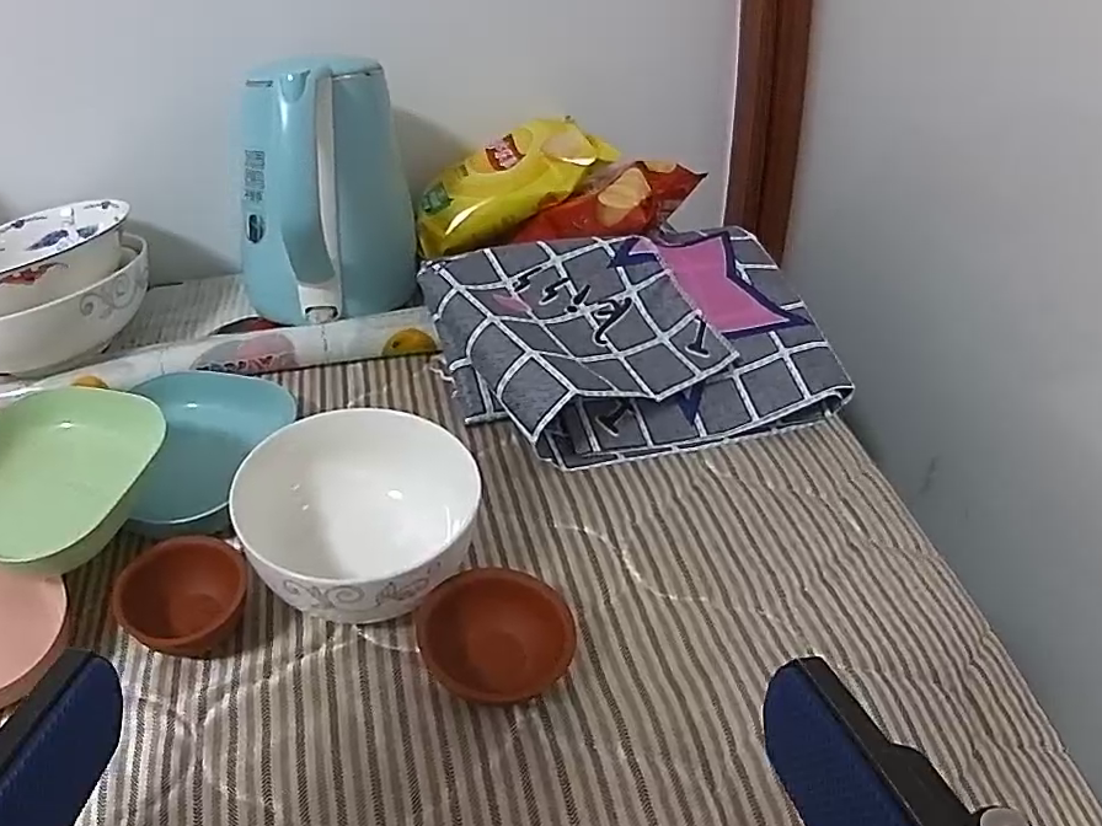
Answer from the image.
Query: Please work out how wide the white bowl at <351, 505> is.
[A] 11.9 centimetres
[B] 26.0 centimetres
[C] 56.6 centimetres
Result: A
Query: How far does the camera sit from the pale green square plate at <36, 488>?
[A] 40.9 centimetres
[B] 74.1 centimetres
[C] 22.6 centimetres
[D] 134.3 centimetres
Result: A
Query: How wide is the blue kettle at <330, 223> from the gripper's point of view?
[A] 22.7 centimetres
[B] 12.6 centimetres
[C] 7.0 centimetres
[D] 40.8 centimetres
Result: B
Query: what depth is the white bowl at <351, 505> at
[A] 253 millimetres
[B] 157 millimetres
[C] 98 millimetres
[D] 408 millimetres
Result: D
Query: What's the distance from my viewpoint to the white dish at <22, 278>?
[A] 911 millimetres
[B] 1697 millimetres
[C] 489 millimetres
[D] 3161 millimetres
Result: C
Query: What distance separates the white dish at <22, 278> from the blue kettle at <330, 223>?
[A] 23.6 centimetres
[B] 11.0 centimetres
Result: A
